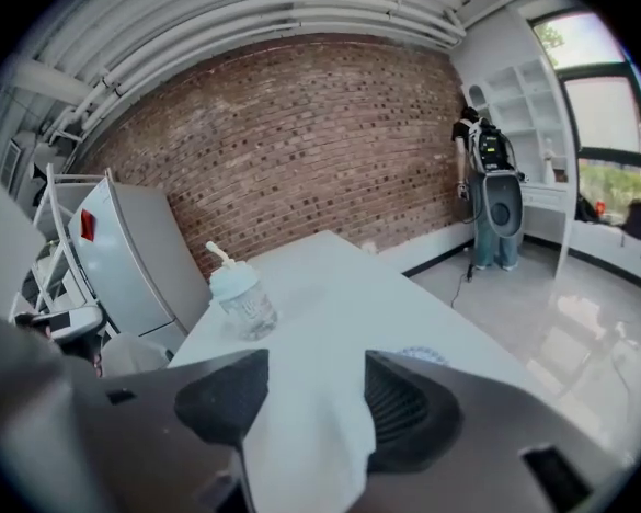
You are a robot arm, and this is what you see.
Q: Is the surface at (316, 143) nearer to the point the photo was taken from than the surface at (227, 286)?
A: no
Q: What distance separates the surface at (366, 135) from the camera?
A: 1.195 m
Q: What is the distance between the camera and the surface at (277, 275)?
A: 0.626 m
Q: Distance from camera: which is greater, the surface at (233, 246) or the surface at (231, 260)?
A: the surface at (233, 246)
